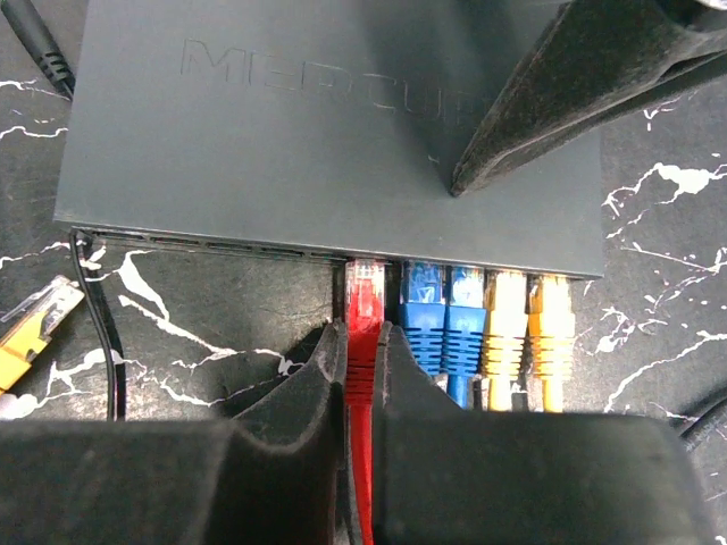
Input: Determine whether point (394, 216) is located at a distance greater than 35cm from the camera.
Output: no
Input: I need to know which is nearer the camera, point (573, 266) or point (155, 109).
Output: point (155, 109)
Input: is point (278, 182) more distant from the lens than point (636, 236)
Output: no
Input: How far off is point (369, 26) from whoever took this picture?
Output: 15.1cm
